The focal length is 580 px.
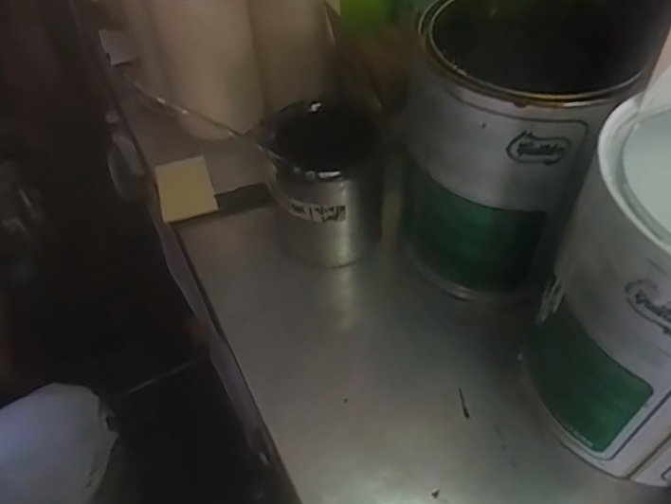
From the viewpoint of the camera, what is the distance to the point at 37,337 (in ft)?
4.791

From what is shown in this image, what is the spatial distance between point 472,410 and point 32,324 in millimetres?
1345

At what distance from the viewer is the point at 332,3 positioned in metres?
0.564

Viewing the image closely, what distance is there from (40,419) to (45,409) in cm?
2.0

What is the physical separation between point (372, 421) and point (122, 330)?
4.174 ft

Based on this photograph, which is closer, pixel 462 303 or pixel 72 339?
pixel 462 303

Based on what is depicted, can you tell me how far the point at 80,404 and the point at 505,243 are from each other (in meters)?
0.995

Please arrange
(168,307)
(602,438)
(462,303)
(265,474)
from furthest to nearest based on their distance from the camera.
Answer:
(168,307), (265,474), (462,303), (602,438)

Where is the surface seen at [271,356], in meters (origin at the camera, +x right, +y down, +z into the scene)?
(-0.054, 0.089, 0.490)

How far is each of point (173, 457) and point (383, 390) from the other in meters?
1.164

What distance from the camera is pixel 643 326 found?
29.1 centimetres

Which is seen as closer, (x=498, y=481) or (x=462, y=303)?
(x=498, y=481)

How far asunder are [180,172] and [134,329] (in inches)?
43.12

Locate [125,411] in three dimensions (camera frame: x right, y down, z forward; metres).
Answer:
(-0.548, 0.417, 1.508)

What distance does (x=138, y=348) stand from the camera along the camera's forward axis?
1554mm

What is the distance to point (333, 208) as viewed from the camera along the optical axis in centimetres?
45.8

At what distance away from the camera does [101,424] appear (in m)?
1.110

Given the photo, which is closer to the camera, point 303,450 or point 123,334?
point 303,450

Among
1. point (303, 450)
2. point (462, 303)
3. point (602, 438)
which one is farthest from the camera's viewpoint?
point (462, 303)

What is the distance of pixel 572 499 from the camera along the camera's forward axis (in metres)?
0.380

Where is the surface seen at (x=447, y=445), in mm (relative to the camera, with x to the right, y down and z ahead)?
(80, 139, 413)

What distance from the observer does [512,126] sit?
34.4 centimetres

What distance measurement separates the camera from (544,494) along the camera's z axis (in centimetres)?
38.4
